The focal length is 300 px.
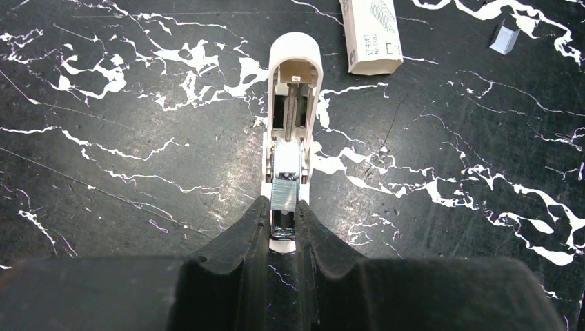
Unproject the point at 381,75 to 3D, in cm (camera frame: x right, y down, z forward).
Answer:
(6.2, -6.0, 19.3)

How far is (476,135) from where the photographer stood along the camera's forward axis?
0.629ft

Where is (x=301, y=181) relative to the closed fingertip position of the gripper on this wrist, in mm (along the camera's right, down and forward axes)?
(10, -11, 15)

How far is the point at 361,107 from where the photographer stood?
0.620ft

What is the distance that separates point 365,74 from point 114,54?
158 millimetres

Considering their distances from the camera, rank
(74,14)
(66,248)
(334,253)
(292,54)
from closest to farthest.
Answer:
(334,253) → (292,54) → (66,248) → (74,14)

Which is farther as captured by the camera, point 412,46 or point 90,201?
point 412,46

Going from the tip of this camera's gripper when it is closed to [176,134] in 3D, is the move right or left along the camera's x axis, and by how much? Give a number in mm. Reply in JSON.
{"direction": "left", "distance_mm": 64}

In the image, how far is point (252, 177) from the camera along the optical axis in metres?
0.177

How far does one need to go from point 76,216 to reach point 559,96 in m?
0.315

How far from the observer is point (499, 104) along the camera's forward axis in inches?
7.73

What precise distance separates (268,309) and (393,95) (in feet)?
0.495

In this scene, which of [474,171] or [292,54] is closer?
[292,54]

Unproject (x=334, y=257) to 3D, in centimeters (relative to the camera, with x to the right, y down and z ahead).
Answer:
(1.2, 2.3, 7.8)

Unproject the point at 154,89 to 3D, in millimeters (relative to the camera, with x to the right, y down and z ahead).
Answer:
(-81, -48, 181)

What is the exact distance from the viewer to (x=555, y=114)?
19.8 cm

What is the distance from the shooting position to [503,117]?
195mm

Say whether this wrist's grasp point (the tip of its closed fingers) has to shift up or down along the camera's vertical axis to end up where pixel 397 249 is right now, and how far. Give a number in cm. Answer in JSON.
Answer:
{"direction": "down", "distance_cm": 3.0}

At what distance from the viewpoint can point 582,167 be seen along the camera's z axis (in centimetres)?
19.3

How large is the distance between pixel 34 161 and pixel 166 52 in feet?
0.325

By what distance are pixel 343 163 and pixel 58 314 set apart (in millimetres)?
164

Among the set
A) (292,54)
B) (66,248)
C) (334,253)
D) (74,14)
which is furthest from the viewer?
(74,14)

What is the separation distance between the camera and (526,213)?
18.6cm

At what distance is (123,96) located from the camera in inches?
7.07

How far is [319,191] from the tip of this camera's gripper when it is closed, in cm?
3.7

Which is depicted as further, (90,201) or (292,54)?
(90,201)

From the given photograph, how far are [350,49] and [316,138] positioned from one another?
59mm
